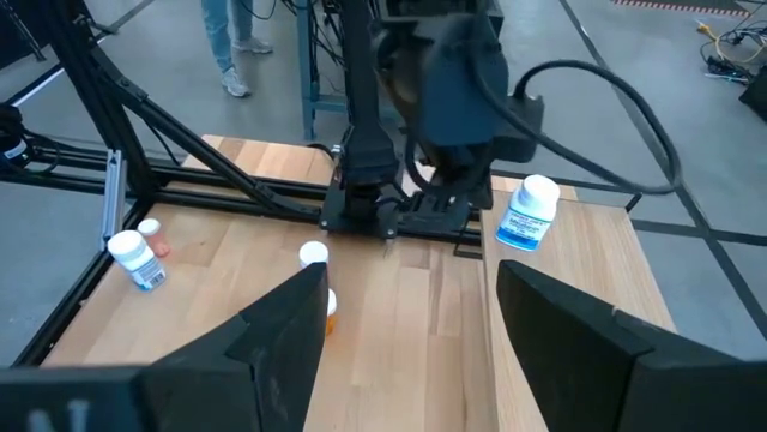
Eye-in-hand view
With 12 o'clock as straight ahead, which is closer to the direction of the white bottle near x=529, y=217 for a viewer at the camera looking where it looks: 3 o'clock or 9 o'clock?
3 o'clock
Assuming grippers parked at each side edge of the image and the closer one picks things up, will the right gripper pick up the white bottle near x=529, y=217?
Yes
